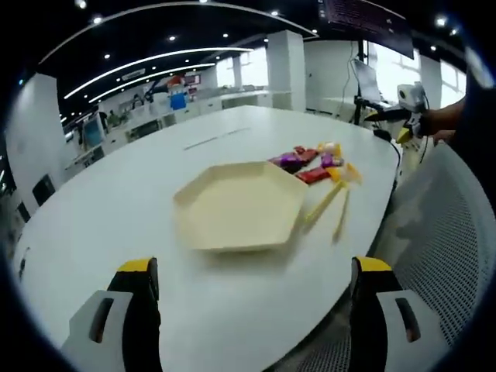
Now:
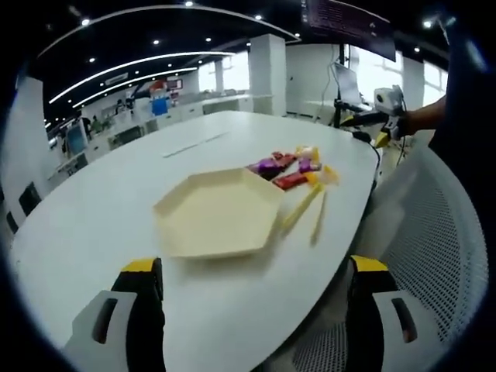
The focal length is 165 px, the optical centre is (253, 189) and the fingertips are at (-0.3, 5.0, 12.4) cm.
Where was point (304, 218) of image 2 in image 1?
[326, 215]
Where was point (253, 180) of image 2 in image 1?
[276, 173]
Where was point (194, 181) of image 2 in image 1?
[215, 172]
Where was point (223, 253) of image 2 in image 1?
[244, 246]
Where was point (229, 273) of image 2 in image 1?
[248, 268]
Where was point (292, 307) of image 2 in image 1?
[310, 307]
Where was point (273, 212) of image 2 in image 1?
[296, 207]
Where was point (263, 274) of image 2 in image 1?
[283, 271]
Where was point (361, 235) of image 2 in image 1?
[381, 235]
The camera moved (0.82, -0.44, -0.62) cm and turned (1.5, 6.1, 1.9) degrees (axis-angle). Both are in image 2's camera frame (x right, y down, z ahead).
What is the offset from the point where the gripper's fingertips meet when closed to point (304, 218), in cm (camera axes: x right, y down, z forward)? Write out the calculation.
Match in image 1: (326, 215)
Lens distortion: small
Without the rotation = (326, 215) rotated by (-1.5, -6.1, -1.9) degrees = (307, 216)
Shift in x = 307 - 304 = 3 px, too small to triangulate
Depth ~ 26.0 cm
Right of the camera ~ 8.3 cm
Down from the camera ~ 4.9 cm
Offset = (right, down, depth) - fingertips = (8.3, 4.9, 26.0) - (-0.3, 5.0, 12.4) = (8.6, -0.1, 13.6) cm
Would the fingertips close on that exact spot? no
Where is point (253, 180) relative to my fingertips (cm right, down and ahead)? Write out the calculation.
Match in image 1: (276, 173)
Lens distortion: small
Without the rotation = (276, 173) rotated by (-1.5, -6.1, -1.9) degrees = (258, 177)
Shift in x = 258 - 253 = 5 px, too small to triangulate
Depth ~ 31.7 cm
Right of the camera = (x - centre x) * depth / focal length = (253 - 253) * 31.7 / 165 = 0.0 cm
Down from the camera = (y - centre y) * depth / focal length = (180 - 189) * 31.7 / 165 = -1.7 cm
Offset = (right, down, depth) - fingertips = (0.0, -1.7, 31.7) - (-0.3, 5.0, 12.4) = (0.3, -6.7, 19.3) cm
Would the fingertips close on that exact spot? no
